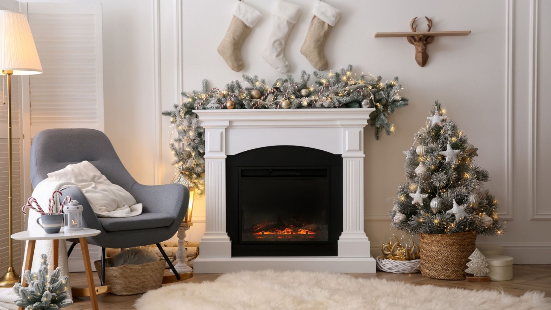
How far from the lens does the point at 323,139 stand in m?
3.39

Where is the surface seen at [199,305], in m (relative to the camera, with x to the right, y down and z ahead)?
(-0.38, 0.74, 2.25)

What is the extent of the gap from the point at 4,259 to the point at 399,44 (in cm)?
337

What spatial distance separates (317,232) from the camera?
342 cm

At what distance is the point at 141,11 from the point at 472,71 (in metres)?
2.72

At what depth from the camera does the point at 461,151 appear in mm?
3115

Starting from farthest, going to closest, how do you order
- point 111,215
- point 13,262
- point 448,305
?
point 13,262 > point 111,215 > point 448,305

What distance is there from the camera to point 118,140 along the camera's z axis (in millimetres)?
3709

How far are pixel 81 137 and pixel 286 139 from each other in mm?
1453

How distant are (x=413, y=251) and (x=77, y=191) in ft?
8.02

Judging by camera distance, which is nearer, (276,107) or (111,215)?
(111,215)

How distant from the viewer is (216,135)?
3.37 meters

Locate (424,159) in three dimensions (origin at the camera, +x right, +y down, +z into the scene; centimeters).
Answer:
(102, 3, 313)

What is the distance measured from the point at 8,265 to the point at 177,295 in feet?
5.13

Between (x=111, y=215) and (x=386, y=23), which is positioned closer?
(x=111, y=215)

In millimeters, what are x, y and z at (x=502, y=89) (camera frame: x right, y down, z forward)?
(1824, -529, 3658)

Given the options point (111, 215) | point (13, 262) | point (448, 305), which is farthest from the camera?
point (13, 262)

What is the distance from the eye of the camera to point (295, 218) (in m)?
3.44

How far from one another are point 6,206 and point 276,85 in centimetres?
211

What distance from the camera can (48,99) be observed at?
136 inches

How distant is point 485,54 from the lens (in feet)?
12.0

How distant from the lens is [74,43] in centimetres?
346

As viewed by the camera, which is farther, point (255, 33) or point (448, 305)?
point (255, 33)
